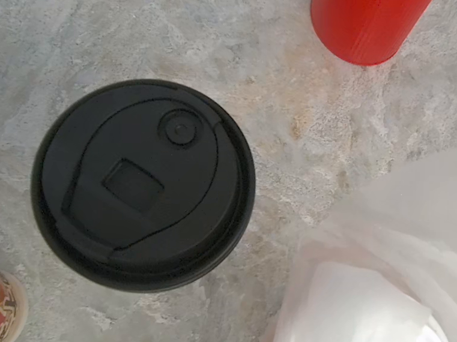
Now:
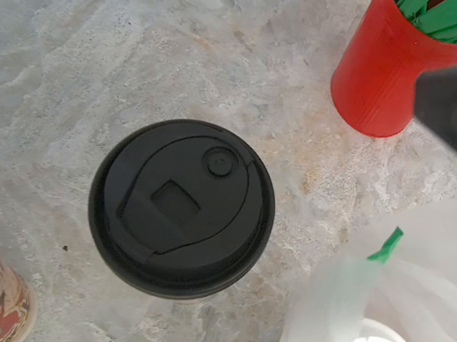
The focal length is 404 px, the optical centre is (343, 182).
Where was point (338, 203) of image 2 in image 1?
[333, 144]
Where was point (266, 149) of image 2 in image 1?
[247, 95]
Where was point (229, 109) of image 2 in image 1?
[199, 55]
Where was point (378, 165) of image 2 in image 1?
[372, 97]
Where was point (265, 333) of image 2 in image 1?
[271, 291]
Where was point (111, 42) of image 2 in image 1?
out of view
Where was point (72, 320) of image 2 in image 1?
[67, 306]
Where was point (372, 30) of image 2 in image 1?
out of view
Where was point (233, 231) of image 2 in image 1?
[208, 209]
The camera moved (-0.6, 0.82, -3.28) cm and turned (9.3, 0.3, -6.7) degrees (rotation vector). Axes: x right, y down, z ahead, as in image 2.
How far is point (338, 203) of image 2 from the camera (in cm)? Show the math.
Match in image 1: (333, 144)
Lens distortion: small
Corrected for the turn = (333, 144) rotated by (-9.3, -0.3, 6.7) degrees = (332, 209)
Disparity in x = 332 - 338 = -6 px, too small to triangulate
Estimated depth: about 41.8 cm
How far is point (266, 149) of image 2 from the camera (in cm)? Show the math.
Match in image 1: (247, 95)
Lens distortion: small, but non-square pixels can throw off triangulation
Estimated depth: about 41.4 cm
